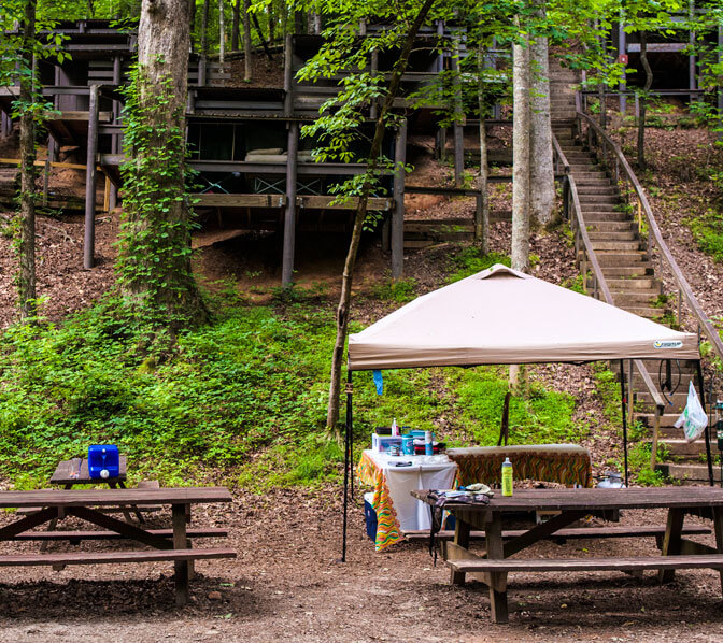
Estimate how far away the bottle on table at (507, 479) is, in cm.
539.8
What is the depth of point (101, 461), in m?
6.422
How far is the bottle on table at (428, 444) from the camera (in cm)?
728.5
